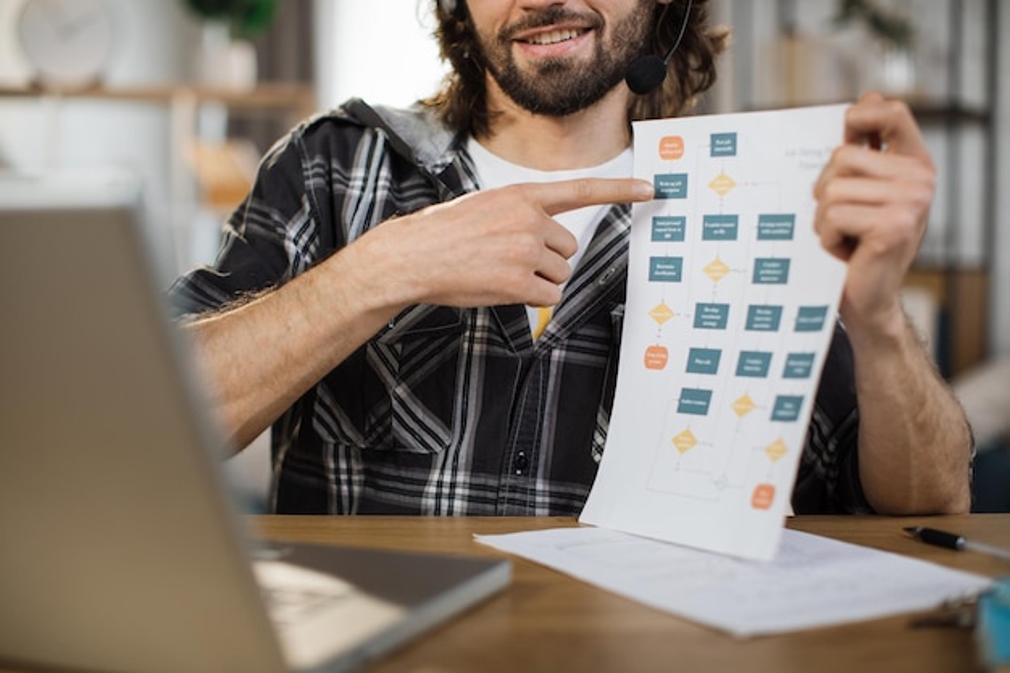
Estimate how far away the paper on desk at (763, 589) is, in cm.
83.1
